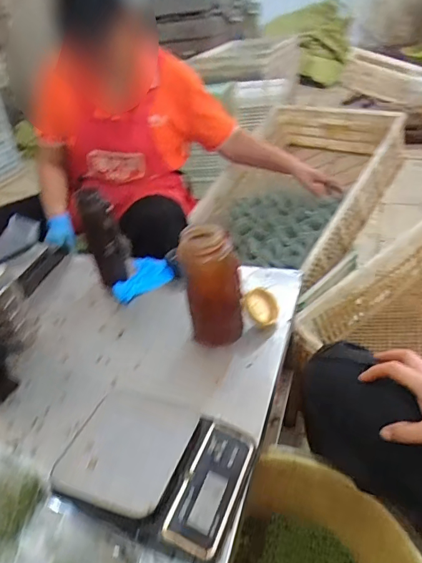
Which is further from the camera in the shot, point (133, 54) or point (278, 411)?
point (133, 54)

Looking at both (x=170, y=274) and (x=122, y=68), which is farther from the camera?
(x=122, y=68)

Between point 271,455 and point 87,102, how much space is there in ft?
3.521

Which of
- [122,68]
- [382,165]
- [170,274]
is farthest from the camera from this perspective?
[382,165]

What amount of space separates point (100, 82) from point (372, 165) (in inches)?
30.17

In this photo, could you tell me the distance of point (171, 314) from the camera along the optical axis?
30.47 inches

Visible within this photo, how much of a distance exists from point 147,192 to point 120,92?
0.275 m

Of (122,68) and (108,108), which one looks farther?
(108,108)

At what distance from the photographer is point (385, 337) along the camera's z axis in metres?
1.000

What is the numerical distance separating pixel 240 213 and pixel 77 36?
0.628 metres

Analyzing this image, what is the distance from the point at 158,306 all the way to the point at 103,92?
0.706 m

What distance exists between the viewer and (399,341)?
0.990 m

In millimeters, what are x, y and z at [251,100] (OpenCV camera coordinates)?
(184, -827, 1967)

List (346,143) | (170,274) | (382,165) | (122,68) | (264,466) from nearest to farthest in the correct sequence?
1. (264,466)
2. (170,274)
3. (122,68)
4. (382,165)
5. (346,143)

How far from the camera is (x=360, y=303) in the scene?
1.065 metres

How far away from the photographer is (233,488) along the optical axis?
49.4cm

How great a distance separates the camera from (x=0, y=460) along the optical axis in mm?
533

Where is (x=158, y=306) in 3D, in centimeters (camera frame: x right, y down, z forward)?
(-9.8, 4.8, 80.8)

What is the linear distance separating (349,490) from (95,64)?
1.121 metres

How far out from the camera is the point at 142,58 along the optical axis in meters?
1.017

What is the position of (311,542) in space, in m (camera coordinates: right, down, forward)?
(0.149, 0.385, 0.634)

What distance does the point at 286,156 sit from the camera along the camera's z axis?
1.195 metres

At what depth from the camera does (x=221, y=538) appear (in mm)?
457
